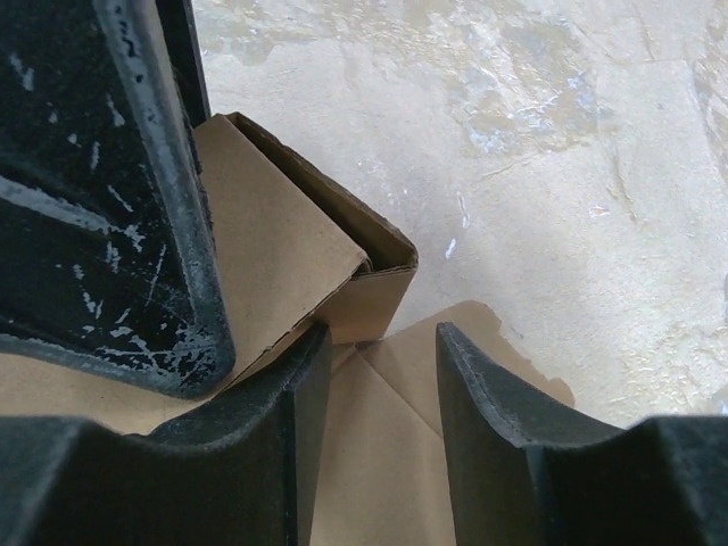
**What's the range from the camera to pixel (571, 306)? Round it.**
20 centimetres

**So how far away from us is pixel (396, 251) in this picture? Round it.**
11 centimetres

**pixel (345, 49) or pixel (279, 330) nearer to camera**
Pixel (279, 330)

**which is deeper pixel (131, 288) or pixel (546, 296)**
Pixel (546, 296)

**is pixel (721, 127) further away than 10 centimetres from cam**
Yes

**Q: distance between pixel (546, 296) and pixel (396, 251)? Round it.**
12 centimetres

